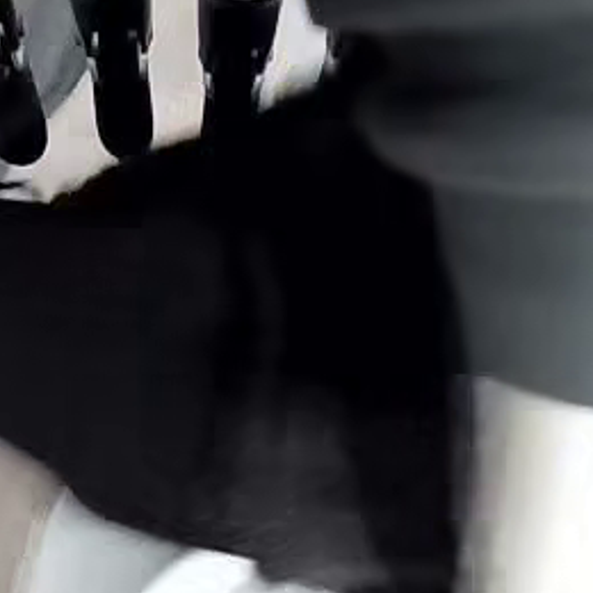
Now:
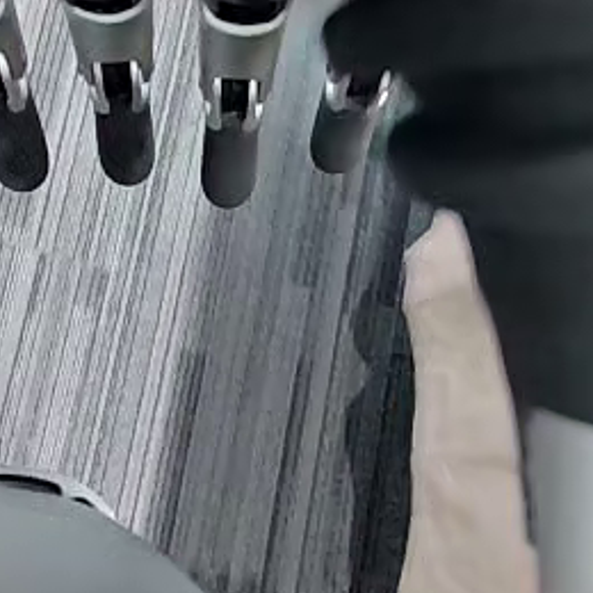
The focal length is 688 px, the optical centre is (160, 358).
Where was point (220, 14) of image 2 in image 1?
on the gripper
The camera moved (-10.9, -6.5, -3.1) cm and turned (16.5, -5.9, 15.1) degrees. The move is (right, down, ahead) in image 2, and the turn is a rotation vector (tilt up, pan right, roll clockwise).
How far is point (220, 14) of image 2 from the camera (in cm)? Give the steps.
Same point in image 1: it moves with the camera, so can't triangulate
Depth by eye ≈ 13.8 cm
